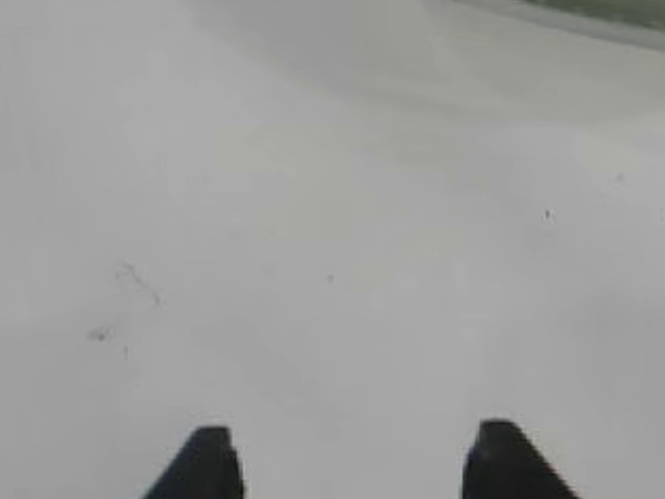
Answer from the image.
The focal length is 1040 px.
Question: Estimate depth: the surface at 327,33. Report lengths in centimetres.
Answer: 27.5

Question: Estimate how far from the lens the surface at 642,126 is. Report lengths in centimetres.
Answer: 27.9

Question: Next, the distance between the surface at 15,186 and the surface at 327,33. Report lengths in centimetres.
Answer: 9.2

